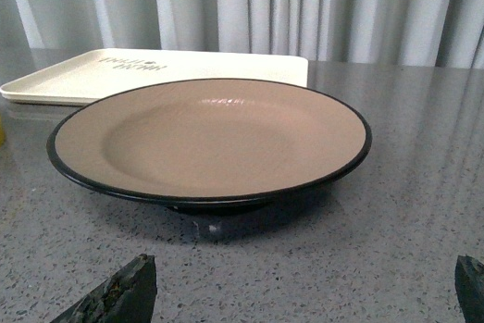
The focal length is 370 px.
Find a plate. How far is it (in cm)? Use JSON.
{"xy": [210, 142], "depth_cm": 31.3}
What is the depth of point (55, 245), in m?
0.222
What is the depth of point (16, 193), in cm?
27.2
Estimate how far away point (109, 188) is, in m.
0.186
